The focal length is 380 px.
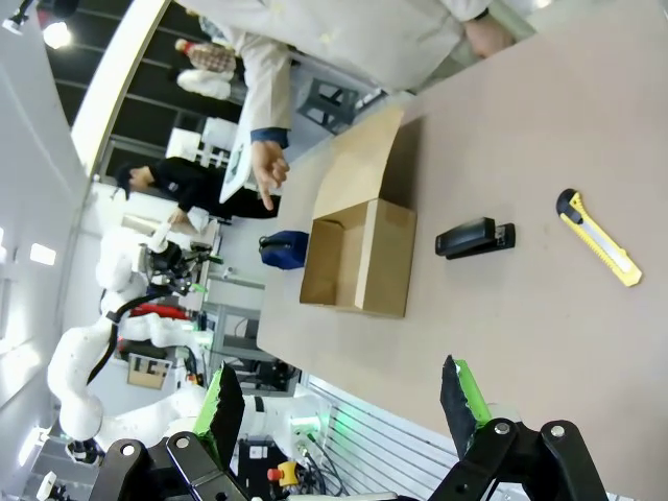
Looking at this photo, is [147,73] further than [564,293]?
Yes

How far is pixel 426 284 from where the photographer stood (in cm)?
59.3

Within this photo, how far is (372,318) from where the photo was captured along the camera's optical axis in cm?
70.0

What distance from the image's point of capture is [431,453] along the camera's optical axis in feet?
2.197

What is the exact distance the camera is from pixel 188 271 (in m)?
0.931

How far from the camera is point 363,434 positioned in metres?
0.861

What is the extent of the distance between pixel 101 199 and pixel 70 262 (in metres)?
1.163

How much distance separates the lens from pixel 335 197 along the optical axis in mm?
740

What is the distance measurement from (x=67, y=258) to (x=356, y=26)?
19.339 ft

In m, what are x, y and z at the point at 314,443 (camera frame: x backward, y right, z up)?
(-0.975, -0.053, -0.506)

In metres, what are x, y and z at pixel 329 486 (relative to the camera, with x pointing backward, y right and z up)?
(-0.904, -0.012, -0.611)

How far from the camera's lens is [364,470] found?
0.825 meters

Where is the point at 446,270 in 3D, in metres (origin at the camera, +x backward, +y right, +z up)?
(-0.560, 0.171, -0.015)

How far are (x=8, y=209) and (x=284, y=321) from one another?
9.704 ft

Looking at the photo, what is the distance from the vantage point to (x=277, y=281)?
1169 mm

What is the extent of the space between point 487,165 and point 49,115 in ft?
12.707

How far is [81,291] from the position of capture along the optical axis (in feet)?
16.459

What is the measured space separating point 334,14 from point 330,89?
2.691 metres

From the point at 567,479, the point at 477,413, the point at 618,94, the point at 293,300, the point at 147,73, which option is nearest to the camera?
the point at 567,479

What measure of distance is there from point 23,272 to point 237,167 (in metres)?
2.857

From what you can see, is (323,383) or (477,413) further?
(323,383)

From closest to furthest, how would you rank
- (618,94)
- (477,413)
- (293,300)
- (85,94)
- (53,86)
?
(477,413), (618,94), (293,300), (53,86), (85,94)
